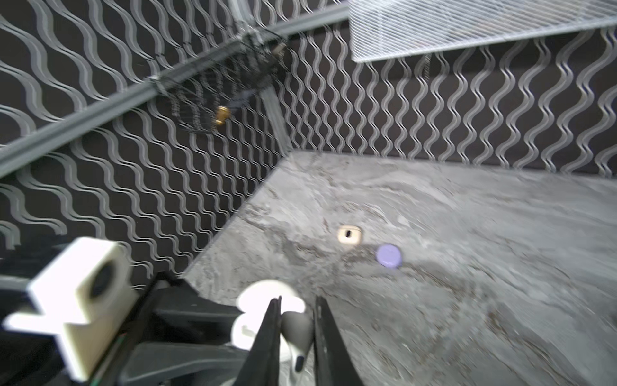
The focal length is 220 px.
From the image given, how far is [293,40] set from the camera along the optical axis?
2.173ft

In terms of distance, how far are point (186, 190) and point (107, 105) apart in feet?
0.828

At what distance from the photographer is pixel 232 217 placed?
2.293 ft

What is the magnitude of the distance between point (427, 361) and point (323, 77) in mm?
691

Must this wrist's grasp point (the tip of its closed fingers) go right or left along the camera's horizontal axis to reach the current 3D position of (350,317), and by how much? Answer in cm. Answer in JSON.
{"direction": "right", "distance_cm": 9.9}

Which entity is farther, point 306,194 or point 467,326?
point 306,194

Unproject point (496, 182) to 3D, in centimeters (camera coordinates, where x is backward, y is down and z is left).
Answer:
(-51.9, -1.0, -48.1)

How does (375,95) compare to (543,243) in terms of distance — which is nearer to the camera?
(543,243)

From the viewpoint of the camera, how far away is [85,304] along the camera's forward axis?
0.109 metres

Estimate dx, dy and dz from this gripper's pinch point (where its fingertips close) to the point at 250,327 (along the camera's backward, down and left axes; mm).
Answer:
(-50, 38, 31)

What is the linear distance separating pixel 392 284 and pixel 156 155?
602 millimetres

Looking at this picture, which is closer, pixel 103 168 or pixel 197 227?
pixel 103 168

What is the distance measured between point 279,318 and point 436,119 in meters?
0.680

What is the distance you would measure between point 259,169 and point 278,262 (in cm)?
41.9

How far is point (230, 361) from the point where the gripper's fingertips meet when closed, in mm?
81

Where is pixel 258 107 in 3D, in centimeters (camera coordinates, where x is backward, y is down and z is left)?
(-80.2, -27.9, 14.4)

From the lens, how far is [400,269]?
434 mm

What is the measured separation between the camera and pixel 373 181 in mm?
638

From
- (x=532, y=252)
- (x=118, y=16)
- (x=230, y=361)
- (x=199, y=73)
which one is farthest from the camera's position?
(x=199, y=73)

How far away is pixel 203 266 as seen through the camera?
581 millimetres

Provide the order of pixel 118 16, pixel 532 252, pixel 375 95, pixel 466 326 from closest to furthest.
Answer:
pixel 466 326 < pixel 532 252 < pixel 118 16 < pixel 375 95

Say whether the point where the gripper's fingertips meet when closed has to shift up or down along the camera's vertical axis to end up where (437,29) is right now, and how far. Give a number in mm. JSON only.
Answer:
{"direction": "up", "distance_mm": 311}

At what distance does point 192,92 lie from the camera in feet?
1.920

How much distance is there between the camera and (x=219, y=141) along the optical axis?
0.683m

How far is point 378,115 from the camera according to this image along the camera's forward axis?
669 millimetres

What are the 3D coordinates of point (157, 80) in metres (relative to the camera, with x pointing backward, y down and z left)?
(-0.489, -0.227, 0.317)

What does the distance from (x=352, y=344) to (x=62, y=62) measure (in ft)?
2.255
